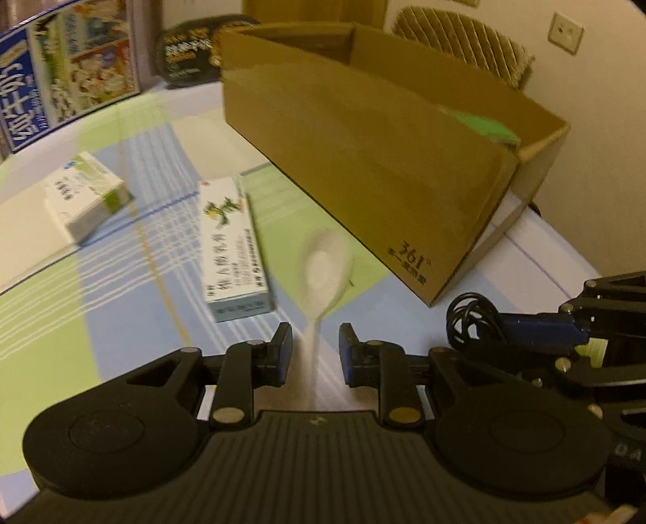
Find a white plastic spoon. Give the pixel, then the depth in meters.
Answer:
(323, 270), 0.225 meters

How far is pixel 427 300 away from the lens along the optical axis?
0.682 ft

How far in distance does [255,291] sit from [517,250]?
0.257 m

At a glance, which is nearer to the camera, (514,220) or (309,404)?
(309,404)

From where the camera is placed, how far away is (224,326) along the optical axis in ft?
0.613

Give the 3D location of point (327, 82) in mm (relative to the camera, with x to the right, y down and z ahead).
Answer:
(6, -119, 181)

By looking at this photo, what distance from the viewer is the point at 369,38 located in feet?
1.135

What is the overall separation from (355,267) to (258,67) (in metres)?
0.202

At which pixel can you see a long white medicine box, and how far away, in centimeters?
(232, 246), 19.7 centimeters

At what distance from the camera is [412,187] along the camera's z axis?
6.77 inches

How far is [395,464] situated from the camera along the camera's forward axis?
45 millimetres

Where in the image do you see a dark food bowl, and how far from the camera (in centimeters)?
(190,53), 40.2 centimeters

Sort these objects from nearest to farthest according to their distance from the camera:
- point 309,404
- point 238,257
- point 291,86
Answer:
1. point 309,404
2. point 238,257
3. point 291,86

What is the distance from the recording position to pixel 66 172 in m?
0.236

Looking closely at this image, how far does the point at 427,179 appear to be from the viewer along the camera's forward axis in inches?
6.29

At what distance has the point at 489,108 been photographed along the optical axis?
0.900 ft

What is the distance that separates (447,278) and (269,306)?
117mm

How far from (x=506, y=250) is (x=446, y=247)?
14.1 centimetres

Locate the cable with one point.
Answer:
(470, 321)

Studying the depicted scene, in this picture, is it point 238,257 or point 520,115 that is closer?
point 238,257

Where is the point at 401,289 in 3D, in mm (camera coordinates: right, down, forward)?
(62, 24, 219)
